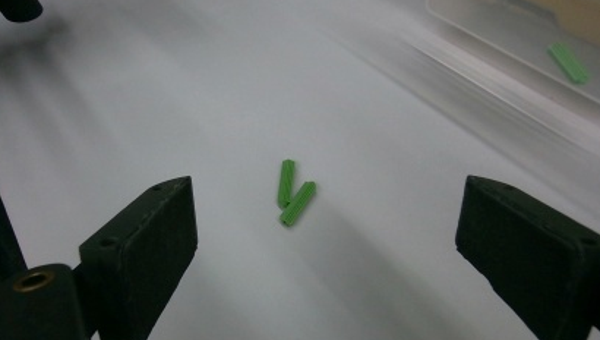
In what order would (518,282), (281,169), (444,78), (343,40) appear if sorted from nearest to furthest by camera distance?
(518,282)
(281,169)
(444,78)
(343,40)

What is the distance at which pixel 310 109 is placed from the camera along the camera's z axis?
189mm

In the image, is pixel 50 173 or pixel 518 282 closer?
pixel 518 282

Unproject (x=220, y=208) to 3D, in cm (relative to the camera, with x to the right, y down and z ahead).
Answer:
(-4.1, 2.0, 16.4)

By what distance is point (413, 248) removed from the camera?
0.476 ft

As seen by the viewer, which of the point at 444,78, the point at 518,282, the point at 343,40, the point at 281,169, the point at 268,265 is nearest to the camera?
the point at 518,282

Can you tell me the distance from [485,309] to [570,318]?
75mm

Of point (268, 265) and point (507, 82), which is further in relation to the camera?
point (507, 82)

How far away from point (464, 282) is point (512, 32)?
6.58 inches

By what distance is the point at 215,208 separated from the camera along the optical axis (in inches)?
6.45

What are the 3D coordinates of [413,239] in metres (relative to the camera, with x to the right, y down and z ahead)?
(0.053, 0.032, 0.147)

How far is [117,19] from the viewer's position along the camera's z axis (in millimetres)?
249

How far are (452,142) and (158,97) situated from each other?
0.18 metres

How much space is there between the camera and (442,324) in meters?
0.13

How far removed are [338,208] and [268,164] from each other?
0.149 feet

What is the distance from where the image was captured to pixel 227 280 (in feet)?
0.48

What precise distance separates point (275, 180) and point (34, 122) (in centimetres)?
16.8

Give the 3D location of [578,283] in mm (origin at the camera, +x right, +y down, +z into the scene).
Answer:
(54, 22, 61)

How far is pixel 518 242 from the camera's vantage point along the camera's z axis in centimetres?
7.4

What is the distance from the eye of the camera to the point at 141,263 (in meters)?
0.07

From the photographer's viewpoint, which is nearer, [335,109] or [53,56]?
[335,109]

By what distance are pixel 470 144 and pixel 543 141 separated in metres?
0.04

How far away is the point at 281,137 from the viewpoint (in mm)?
182
